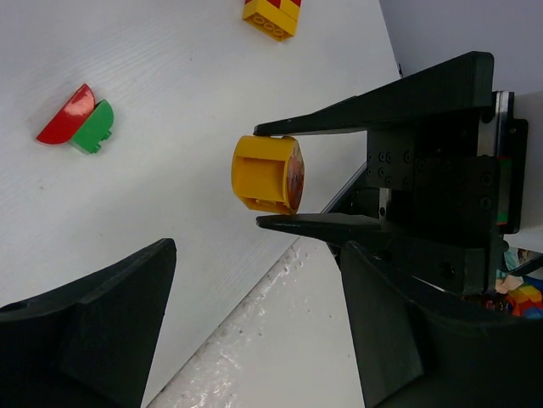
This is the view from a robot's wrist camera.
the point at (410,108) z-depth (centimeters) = 15.4
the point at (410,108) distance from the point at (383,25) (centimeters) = 53.6
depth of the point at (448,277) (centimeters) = 14.9
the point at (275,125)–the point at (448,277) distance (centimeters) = 11.9
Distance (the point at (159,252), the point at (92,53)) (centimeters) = 27.6
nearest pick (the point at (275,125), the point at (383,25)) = point at (275,125)
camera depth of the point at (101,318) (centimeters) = 8.4
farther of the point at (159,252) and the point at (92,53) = point at (92,53)
